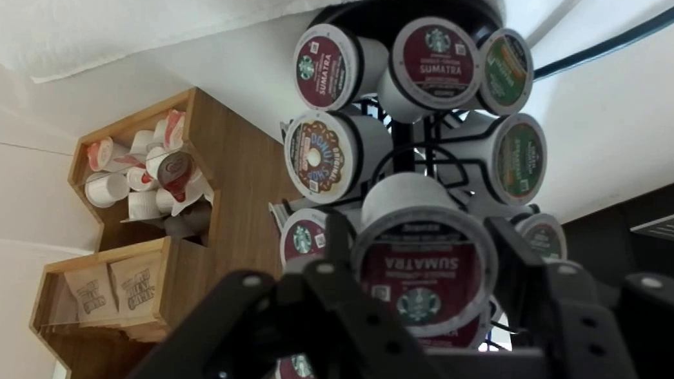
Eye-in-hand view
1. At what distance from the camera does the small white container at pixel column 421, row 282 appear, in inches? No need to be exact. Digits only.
6
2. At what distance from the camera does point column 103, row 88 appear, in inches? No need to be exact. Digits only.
15
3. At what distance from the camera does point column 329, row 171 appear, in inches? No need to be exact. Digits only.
10
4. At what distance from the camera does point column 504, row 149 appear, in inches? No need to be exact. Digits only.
10
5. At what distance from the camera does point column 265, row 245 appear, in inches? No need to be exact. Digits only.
17
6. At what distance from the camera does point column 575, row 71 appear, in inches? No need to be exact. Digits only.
14
